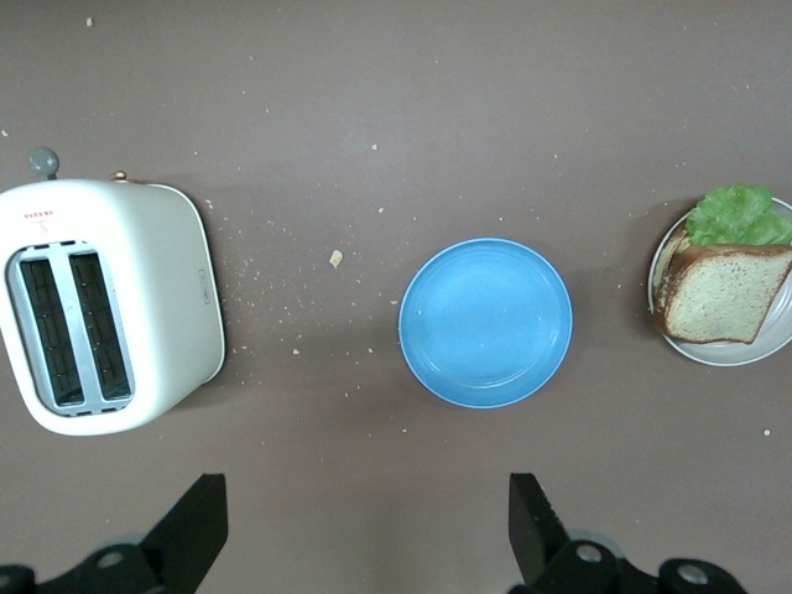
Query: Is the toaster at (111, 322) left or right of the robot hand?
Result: Left
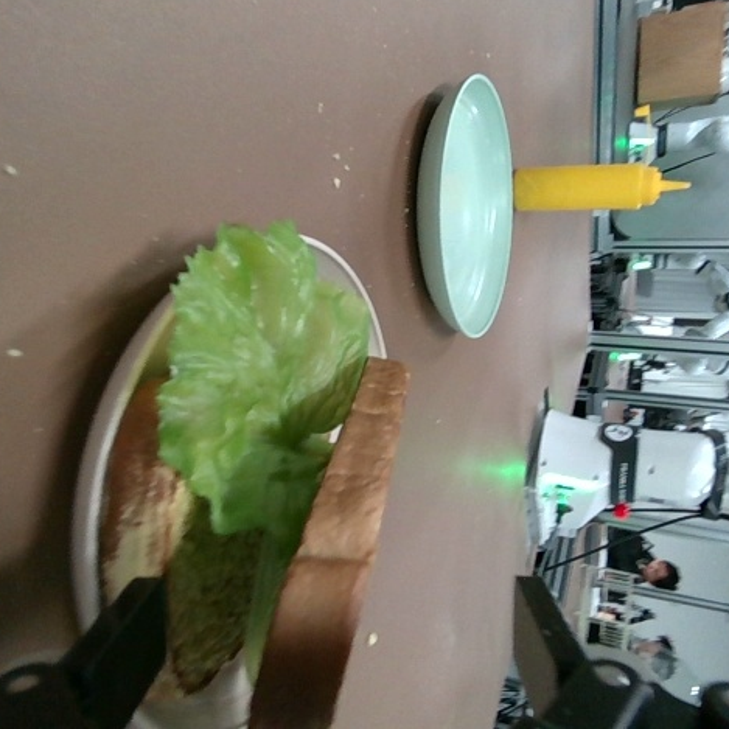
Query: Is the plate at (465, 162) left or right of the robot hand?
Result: Right
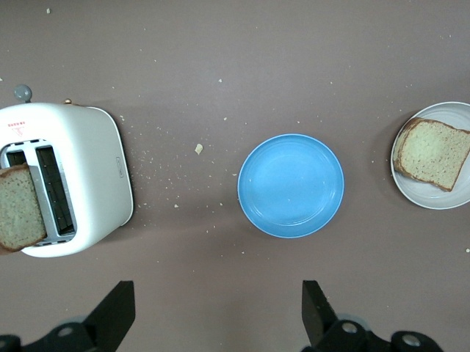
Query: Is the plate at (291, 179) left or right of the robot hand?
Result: Right
